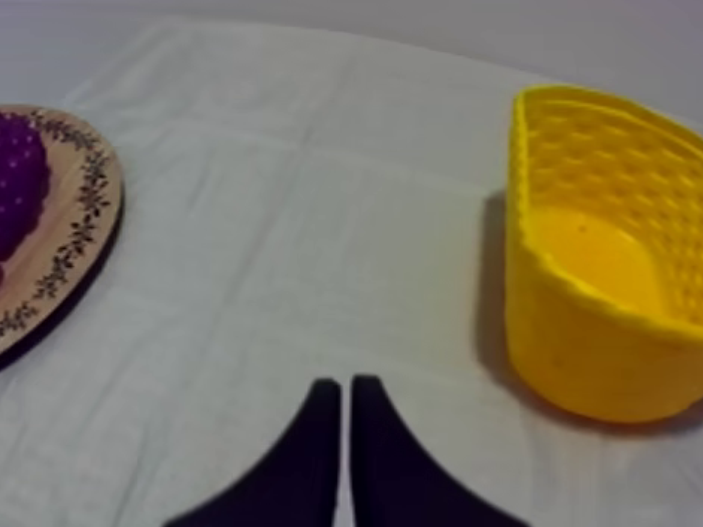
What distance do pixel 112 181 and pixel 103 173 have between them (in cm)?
1.3

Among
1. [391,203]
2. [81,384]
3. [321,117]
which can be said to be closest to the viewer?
[81,384]

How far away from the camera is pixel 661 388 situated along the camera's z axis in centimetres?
26.6

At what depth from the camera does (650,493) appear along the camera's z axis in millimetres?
279

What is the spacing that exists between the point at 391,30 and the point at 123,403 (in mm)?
487

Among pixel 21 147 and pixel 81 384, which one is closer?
pixel 81 384

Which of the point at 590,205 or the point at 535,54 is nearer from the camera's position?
the point at 590,205

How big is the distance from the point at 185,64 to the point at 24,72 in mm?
172

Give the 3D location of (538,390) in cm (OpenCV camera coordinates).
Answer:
(10.4, 7.1, 30.7)

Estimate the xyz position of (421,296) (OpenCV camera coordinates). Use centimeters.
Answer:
(4.4, 2.1, 36.1)

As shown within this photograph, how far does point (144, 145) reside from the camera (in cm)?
43.1

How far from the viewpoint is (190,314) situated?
1.073 ft

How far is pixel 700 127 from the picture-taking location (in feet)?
1.909

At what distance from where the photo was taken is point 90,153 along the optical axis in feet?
1.313

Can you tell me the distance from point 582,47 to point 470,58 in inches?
4.99

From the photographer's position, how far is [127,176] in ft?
1.325

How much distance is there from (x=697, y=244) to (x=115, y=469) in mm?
404

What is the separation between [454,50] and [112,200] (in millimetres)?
410

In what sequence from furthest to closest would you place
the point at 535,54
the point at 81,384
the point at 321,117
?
the point at 535,54 → the point at 321,117 → the point at 81,384

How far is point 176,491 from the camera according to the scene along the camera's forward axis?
0.826ft

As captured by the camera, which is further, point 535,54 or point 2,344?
point 535,54

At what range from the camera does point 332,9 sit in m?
0.596

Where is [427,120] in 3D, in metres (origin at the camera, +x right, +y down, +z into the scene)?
(0.068, -0.128, 0.505)
